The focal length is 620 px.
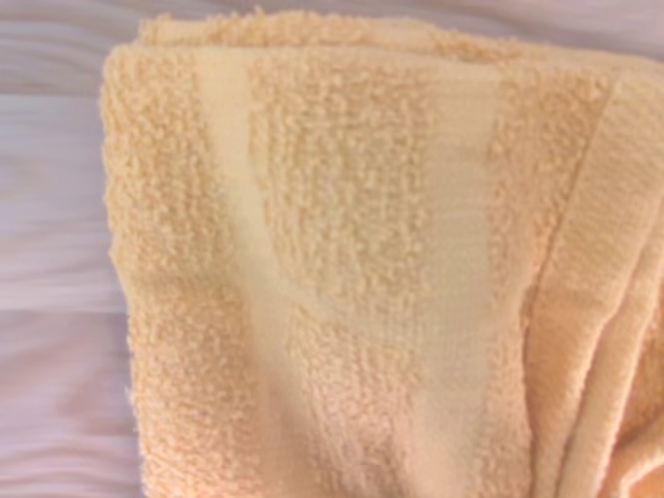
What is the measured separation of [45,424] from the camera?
0.597 feet

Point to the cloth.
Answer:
(353, 270)
